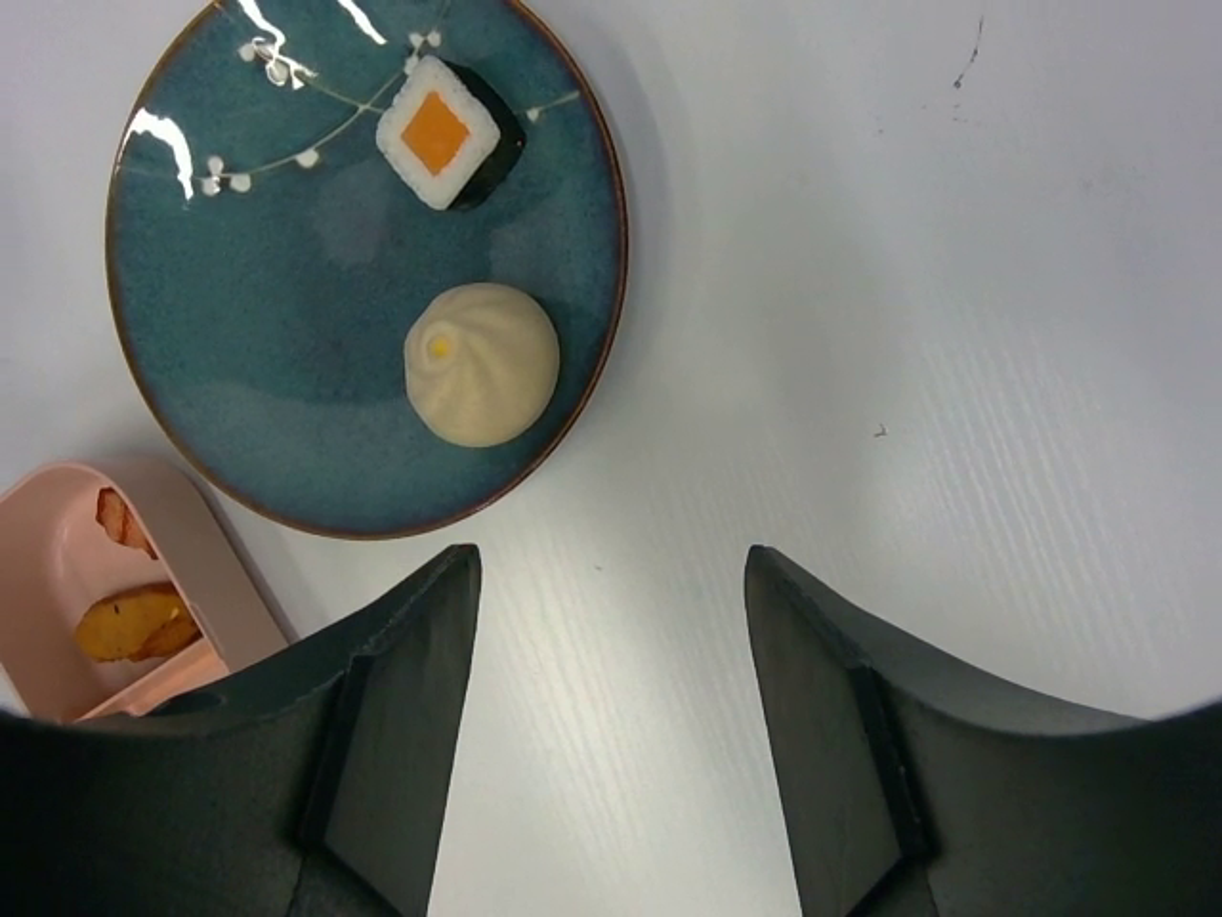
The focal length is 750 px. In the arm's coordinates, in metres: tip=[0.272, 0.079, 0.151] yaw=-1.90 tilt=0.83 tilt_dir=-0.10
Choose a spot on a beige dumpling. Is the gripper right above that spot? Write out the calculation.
Beige dumpling: at (482, 352)
Going straight down, the gripper lands at: (704, 492)
Error right in the image ≈ -0.067 m
Error up in the image ≈ 0.051 m
Image right, in the arm's axes = (cos(yaw), sin(yaw)) = (cos(-1.90), sin(-1.90)) = (-0.323, -0.946)
Image up, in the arm's axes = (-sin(yaw), cos(yaw)) = (0.946, -0.323)
Move = error right · image right + error up · image up = -0.067 · (-0.323, -0.946) + 0.051 · (0.946, -0.323) = (0.070, 0.047) m
Target = tip + move = (0.272, 0.079) + (0.070, 0.047) = (0.342, 0.126) m
Distance to move = √(0.070² + 0.047²) = 0.084 m
Lined up (within 0.02 m)? 0.084 ≥ 0.02, so no
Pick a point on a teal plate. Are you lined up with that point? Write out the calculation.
Teal plate: at (273, 281)
Going straight down, the gripper lands at: (704, 492)
Error right in the image ≈ -0.175 m
Error up in the image ≈ 0.086 m
Image right, in the arm's axes = (cos(yaw), sin(yaw)) = (cos(-1.90), sin(-1.90)) = (-0.323, -0.946)
Image up, in the arm's axes = (-sin(yaw), cos(yaw)) = (0.946, -0.323)
Move = error right · image right + error up · image up = -0.175 · (-0.323, -0.946) + 0.086 · (0.946, -0.323) = (0.138, 0.138) m
Target = tip + move = (0.272, 0.079) + (0.138, 0.138) = (0.410, 0.217) m
Distance to move = √(0.138² + 0.138²) = 0.195 m
Lined up (within 0.02 m)? 0.195 ≥ 0.02, so no
